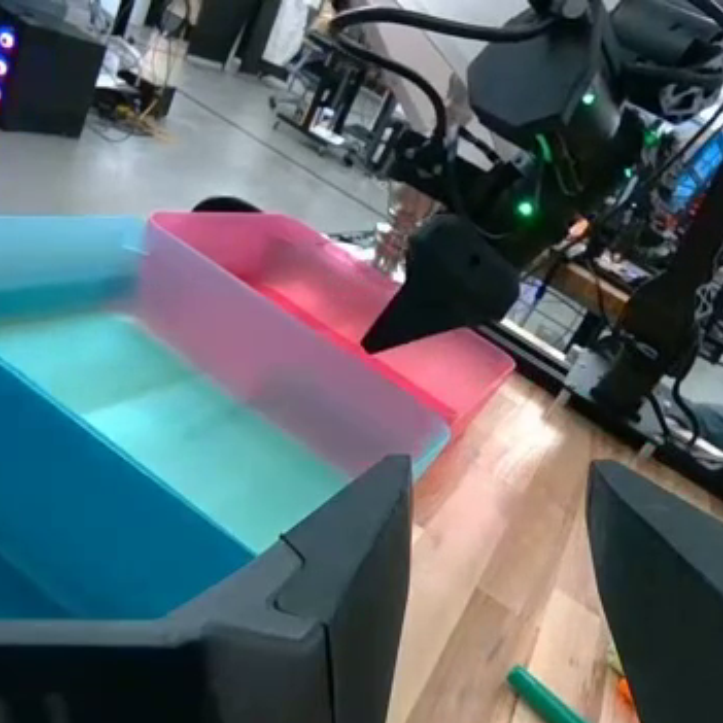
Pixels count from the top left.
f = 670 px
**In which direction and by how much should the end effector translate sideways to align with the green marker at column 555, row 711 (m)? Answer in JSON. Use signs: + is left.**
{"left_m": -0.040}

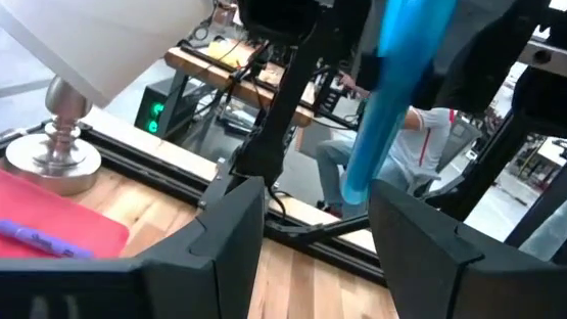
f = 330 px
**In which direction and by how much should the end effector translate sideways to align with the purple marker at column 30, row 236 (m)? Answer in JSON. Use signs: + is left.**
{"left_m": 0.329}

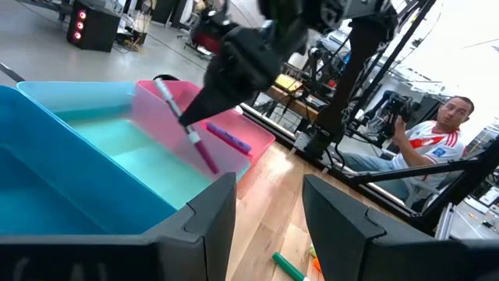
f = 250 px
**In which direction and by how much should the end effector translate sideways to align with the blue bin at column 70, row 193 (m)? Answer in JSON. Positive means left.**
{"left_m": 0.198}

